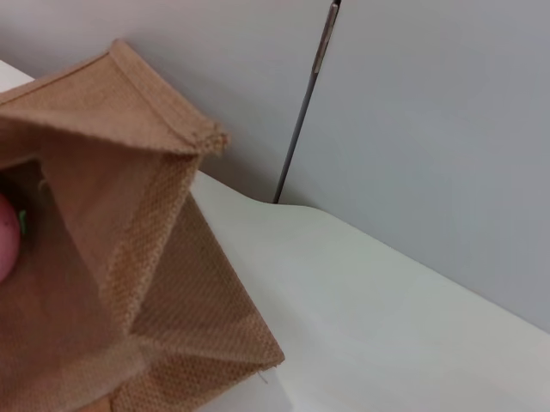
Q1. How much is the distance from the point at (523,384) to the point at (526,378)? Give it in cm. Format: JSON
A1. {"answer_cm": 0.6}

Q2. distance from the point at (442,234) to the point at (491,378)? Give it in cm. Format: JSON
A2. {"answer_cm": 9.7}

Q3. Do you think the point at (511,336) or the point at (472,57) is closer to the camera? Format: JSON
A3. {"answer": "point at (472,57)"}

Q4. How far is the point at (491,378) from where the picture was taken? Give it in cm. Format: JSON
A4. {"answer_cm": 33.8}

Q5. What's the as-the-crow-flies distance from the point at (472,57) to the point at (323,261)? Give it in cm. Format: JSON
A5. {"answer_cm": 17.1}

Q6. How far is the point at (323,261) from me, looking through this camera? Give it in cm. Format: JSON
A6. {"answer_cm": 37.2}

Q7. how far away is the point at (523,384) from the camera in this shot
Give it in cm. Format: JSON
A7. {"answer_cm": 34.0}

